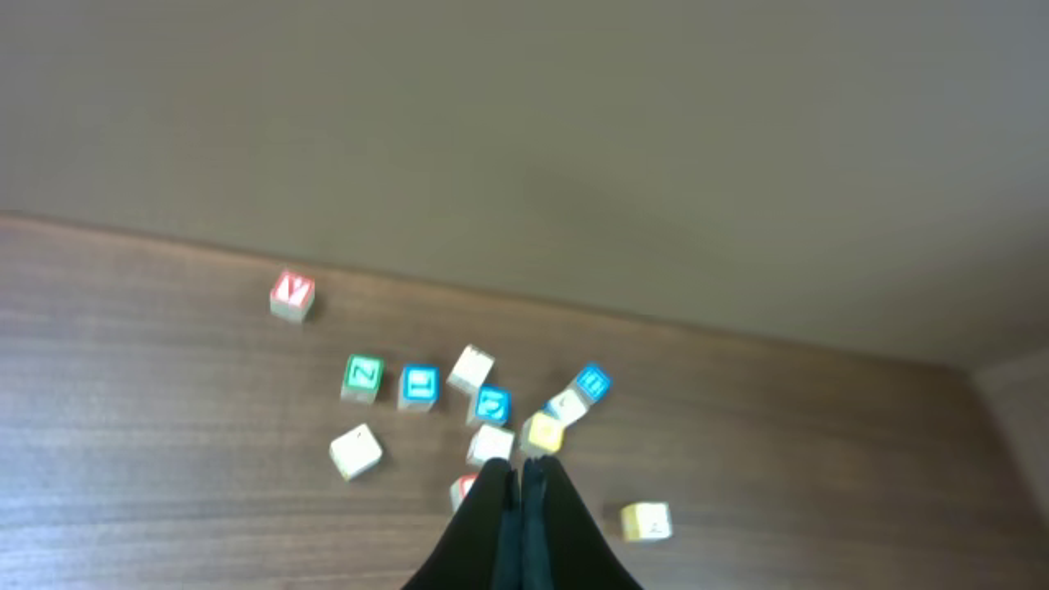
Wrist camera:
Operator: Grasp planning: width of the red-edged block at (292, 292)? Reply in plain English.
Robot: The true width of the red-edged block at (292, 292) is 3.5 cm.
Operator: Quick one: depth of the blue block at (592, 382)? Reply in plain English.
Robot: The estimated depth of the blue block at (592, 382) from the camera is 53.7 cm.
